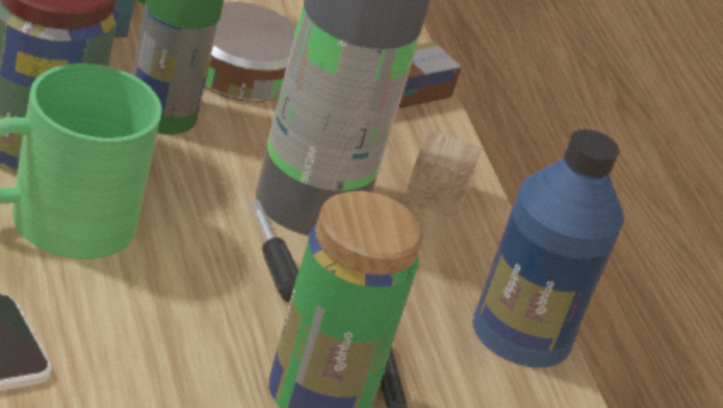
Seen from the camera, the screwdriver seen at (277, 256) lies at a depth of 1.190m.
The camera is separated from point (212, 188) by 1.257m.
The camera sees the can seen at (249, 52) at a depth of 1.335m.
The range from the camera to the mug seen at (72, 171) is 1.126m.
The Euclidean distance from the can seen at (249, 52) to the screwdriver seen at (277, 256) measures 0.204m.
